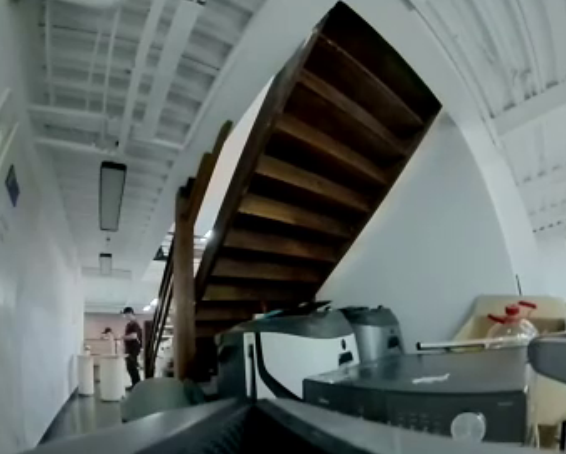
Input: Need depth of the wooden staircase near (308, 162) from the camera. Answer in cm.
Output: 174 cm
